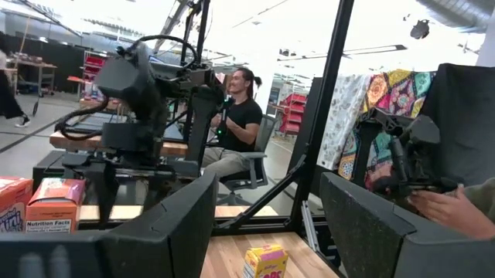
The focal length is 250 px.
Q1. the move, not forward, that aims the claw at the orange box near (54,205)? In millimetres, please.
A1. Move 206 mm to the left and 91 mm down to align with the orange box near (54,205).

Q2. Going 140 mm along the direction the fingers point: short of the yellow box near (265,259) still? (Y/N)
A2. Y

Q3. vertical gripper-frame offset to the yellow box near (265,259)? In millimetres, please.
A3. Nudge it 314 mm down.

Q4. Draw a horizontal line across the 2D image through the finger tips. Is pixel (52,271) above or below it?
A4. Pixel (52,271) appears below the finger tips in the 2D image.

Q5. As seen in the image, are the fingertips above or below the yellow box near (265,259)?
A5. The fingertips appear above the yellow box near (265,259) in the image.

